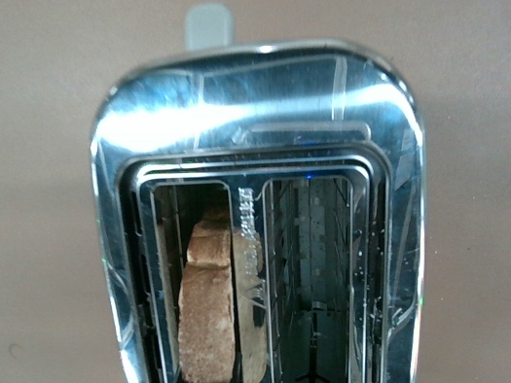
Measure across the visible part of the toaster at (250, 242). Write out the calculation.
Actual size ~ 14.8 cm
Opposite edges: (100, 239), (422, 246)
Apparent size = sqrt((422 - 100)**2 + (246 - 239)**2) = 322 px
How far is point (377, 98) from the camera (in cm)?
14.4
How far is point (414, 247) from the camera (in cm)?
15.9
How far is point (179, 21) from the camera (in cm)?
32.3
